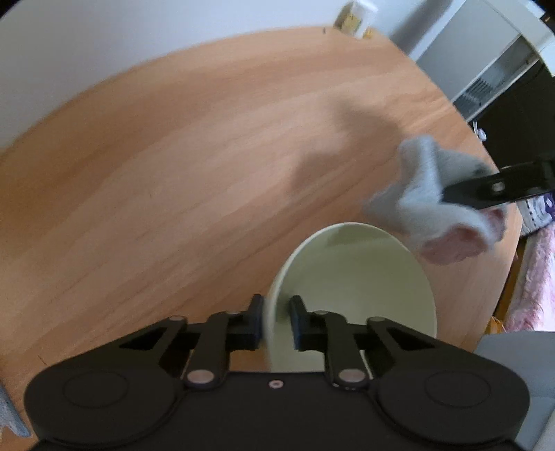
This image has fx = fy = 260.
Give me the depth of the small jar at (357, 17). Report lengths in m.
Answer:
0.291
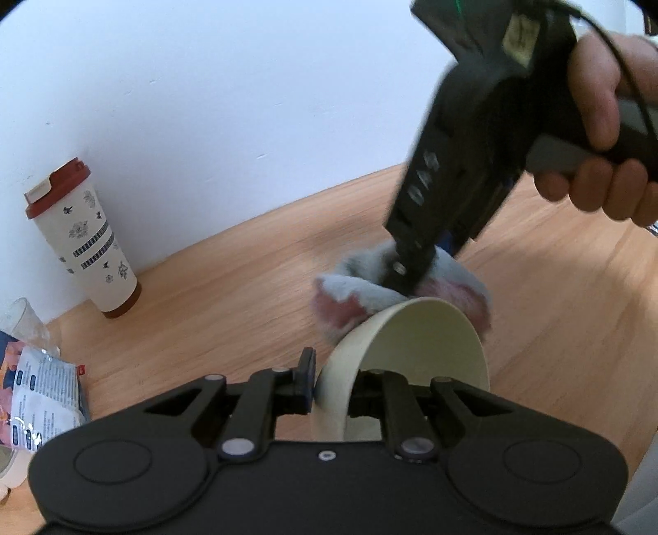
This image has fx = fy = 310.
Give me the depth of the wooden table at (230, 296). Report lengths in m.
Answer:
0.296
